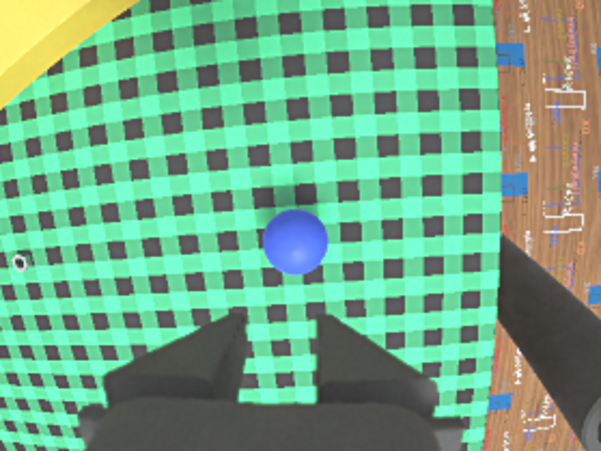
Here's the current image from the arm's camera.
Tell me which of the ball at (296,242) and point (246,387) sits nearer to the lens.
ball at (296,242)
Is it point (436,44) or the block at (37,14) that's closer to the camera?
block at (37,14)
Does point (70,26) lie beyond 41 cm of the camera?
No
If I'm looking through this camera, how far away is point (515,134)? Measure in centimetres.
103.7
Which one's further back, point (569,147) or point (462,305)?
point (569,147)
